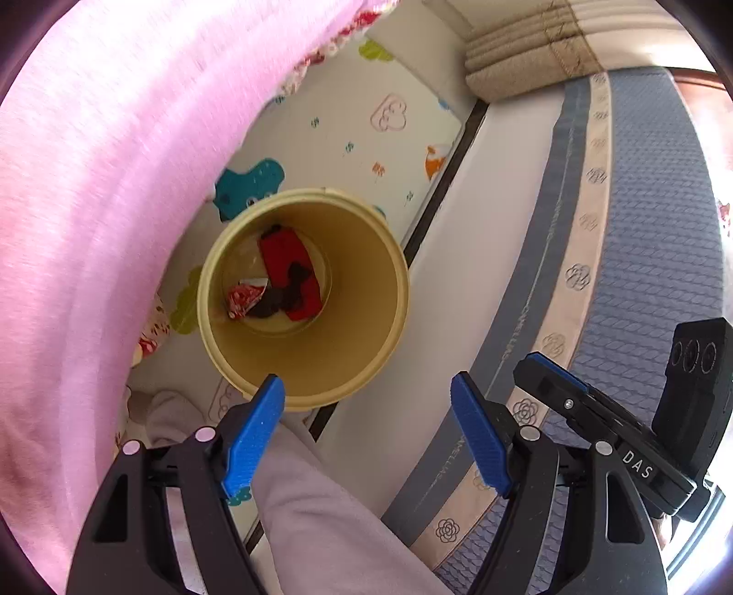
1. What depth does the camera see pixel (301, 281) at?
22.0 inches.
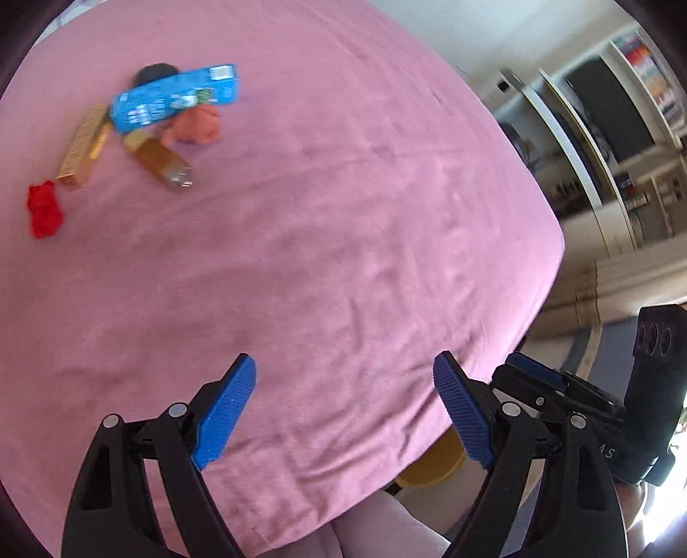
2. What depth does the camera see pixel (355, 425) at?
9.9 inches.
